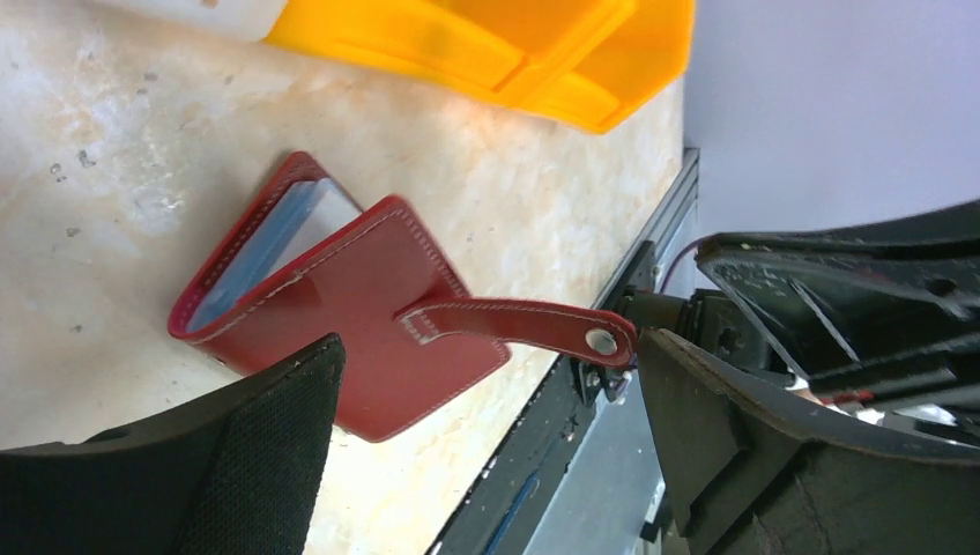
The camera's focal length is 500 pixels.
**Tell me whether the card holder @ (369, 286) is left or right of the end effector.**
Left.

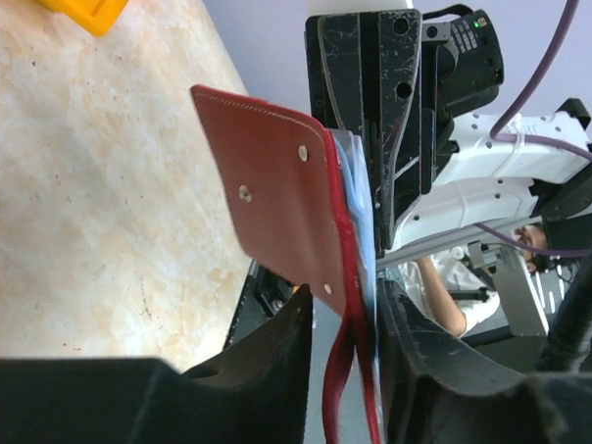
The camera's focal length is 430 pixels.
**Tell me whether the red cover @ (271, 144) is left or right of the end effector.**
Left.

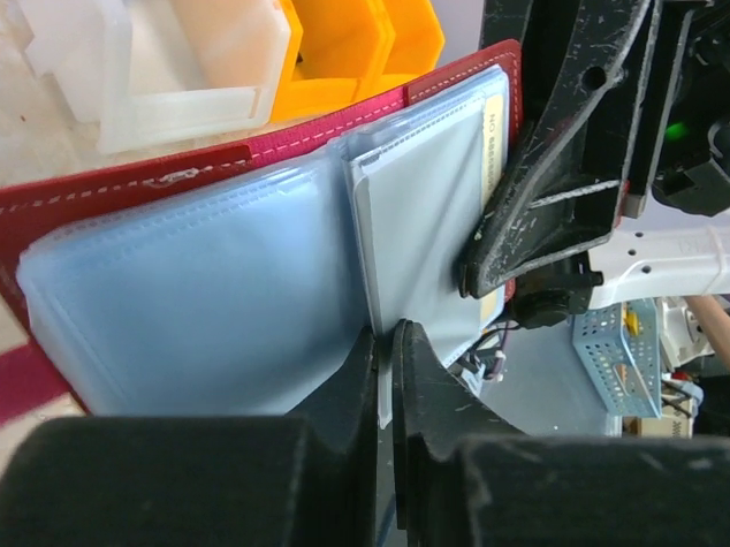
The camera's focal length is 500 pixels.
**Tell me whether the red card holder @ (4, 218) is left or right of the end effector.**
Left.

